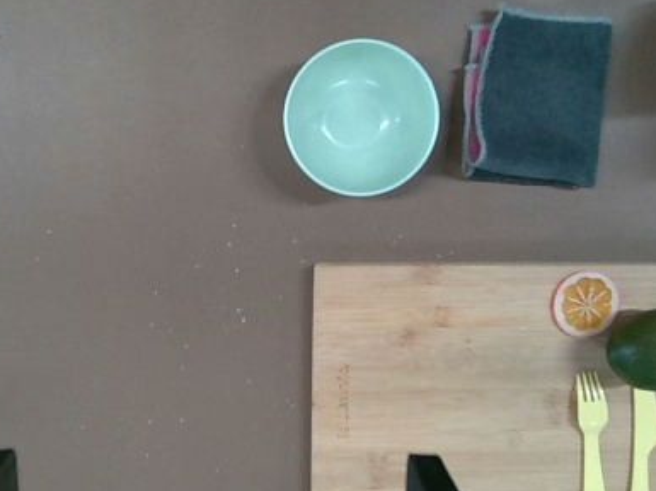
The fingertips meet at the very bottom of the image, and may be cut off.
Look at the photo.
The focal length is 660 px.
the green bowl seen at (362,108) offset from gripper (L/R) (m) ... right: 0.098
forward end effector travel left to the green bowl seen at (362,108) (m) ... 0.399
